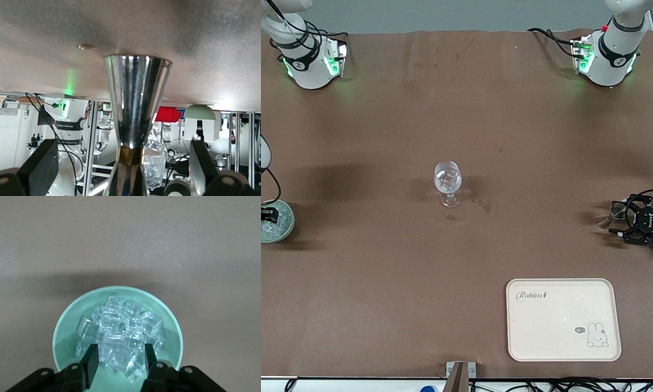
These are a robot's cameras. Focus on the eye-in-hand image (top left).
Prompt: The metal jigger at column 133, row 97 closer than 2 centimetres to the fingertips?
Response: no

